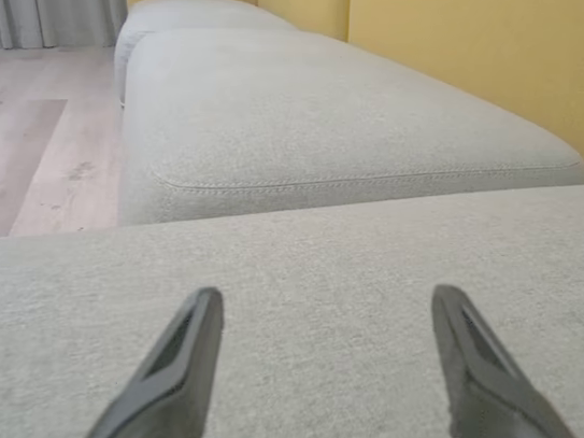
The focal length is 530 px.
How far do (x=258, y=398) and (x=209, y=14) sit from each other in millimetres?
1722

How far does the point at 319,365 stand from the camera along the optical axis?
0.646ft

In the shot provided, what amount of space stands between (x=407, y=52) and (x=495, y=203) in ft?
2.926

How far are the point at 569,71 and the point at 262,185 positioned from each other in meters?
0.492

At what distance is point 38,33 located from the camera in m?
3.255

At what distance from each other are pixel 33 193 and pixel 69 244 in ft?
3.706

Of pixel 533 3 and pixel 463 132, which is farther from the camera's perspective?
pixel 533 3

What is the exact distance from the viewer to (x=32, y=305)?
9.27 inches

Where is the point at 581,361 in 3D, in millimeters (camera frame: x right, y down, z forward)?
(117, 57, 200)

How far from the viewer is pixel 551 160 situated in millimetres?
606

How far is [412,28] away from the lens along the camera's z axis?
1167 mm

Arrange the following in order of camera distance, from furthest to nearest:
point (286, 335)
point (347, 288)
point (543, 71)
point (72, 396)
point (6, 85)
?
point (6, 85) → point (543, 71) → point (347, 288) → point (286, 335) → point (72, 396)

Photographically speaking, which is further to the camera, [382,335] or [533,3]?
[533,3]

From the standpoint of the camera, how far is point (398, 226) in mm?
328

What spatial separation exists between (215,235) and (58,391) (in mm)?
146

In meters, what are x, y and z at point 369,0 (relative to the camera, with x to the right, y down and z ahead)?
(0.202, -0.564, 1.389)

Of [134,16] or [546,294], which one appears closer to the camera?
[546,294]

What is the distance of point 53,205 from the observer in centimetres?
126.0

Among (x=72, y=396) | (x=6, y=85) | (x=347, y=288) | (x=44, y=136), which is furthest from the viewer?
(x=6, y=85)

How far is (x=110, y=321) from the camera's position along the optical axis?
22.3 cm

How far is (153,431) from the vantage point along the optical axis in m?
0.072

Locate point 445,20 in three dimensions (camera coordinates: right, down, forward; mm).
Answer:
(300, -385, 1031)

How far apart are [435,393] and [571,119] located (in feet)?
2.169
